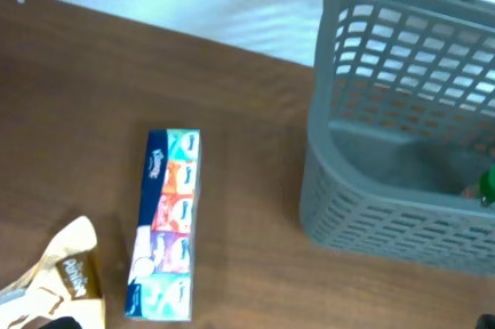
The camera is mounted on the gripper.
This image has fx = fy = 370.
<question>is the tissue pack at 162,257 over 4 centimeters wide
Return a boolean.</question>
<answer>True</answer>
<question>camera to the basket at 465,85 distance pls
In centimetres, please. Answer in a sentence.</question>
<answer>Relative to the camera, the basket at 465,85 sits at a depth of 55.3 centimeters.</answer>
